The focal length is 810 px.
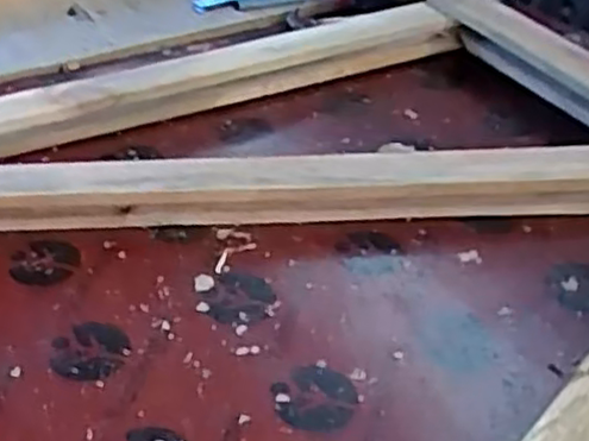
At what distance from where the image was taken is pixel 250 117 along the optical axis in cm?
104.9

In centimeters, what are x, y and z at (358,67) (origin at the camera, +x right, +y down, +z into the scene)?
(8.1, -19.6, 107.4)

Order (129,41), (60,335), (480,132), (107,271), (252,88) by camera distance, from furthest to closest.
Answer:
(129,41), (252,88), (480,132), (107,271), (60,335)

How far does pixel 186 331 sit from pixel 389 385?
0.599ft

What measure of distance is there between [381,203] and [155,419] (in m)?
0.325

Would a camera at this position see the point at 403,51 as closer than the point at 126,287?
No

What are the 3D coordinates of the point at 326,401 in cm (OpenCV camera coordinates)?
(2.6, 14.6, 64.8)

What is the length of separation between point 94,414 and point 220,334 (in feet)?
0.439

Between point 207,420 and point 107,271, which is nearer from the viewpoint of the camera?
point 207,420

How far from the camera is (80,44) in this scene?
123.9 centimetres

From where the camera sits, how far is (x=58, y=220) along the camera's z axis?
2.664 ft

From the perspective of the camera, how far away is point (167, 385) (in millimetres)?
657

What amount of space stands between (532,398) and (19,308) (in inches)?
17.82

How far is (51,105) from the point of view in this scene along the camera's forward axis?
0.943 m

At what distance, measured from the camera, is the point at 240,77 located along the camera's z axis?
40.59 inches

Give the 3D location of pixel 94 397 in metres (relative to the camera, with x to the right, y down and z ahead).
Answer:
(-0.164, 0.146, 0.645)

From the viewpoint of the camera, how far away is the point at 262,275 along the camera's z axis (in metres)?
0.773

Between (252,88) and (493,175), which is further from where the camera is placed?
(252,88)

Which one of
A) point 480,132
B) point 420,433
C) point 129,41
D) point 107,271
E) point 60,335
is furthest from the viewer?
point 129,41

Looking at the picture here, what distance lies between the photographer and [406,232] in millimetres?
819

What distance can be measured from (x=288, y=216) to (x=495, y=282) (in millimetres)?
209

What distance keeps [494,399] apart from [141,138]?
542mm

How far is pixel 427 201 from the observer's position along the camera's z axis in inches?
32.37
